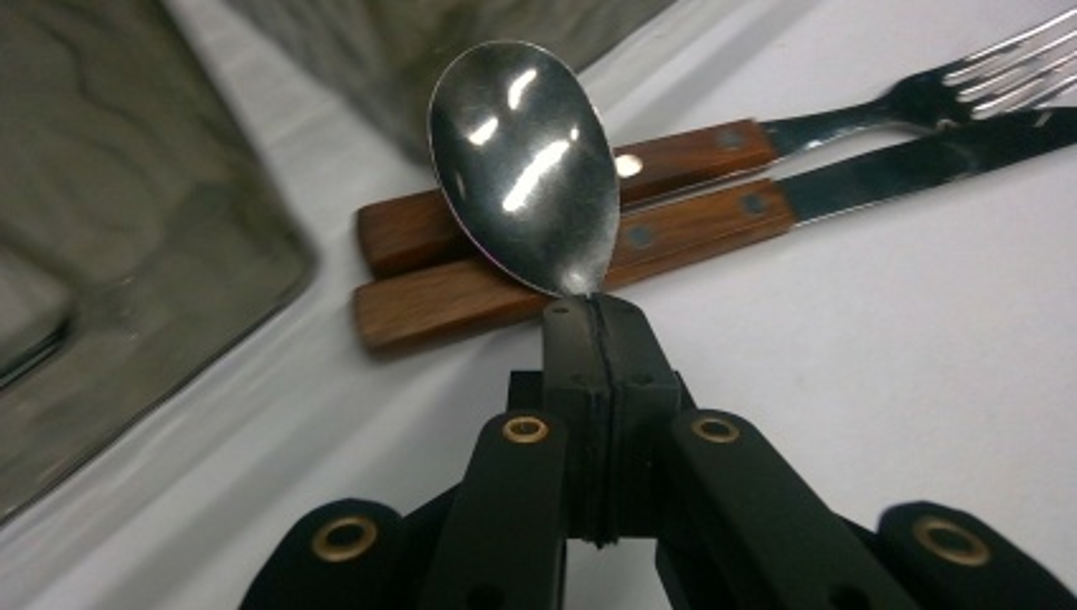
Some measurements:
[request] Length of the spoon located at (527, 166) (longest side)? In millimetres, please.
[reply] 44 millimetres
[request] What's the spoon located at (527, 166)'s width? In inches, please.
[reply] 1.2 inches
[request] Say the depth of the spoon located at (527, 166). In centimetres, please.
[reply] 9.5 centimetres
